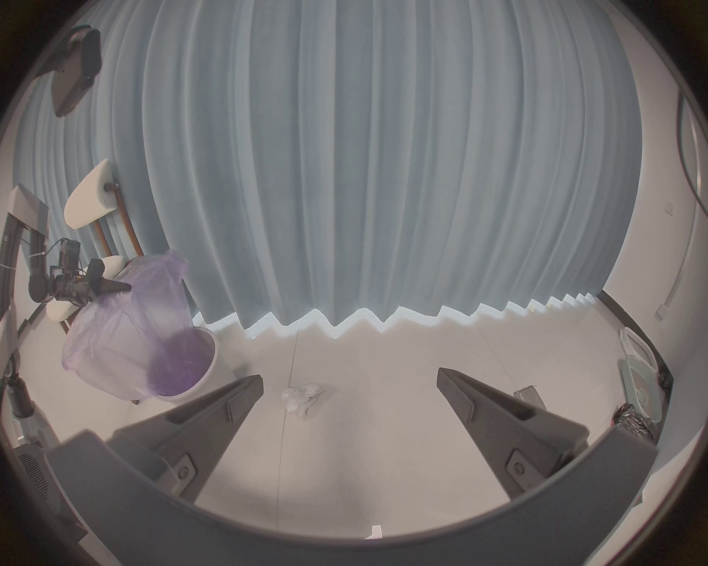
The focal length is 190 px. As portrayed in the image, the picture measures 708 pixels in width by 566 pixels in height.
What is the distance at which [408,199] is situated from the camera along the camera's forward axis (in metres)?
0.516

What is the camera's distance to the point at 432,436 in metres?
0.430

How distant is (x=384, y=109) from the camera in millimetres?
383

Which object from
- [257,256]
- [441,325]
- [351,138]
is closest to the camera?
[351,138]

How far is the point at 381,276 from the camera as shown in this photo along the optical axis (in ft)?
2.249

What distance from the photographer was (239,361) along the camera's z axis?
628mm

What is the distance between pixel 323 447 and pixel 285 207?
27.43 inches

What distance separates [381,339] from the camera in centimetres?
73.2

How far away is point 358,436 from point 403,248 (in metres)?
0.588

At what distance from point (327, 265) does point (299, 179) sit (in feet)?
0.914

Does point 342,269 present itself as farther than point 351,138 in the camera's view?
Yes

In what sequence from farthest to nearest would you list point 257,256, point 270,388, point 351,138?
point 257,256 > point 270,388 > point 351,138

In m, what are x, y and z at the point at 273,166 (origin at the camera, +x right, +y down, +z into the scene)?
(-0.224, -0.325, 0.456)

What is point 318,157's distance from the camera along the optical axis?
0.441 metres

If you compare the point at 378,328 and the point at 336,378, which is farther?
the point at 378,328

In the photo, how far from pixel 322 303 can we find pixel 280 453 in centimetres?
52.6

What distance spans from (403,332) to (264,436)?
611 millimetres

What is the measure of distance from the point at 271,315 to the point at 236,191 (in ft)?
1.757

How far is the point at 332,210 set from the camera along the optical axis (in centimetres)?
49.7

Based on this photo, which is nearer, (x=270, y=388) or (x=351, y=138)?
(x=351, y=138)

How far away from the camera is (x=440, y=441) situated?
0.415 metres

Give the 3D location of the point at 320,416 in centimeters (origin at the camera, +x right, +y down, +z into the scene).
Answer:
(-9.8, 38.9, 49.2)

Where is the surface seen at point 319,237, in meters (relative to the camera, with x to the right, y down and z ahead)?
(-0.107, -0.142, 0.577)
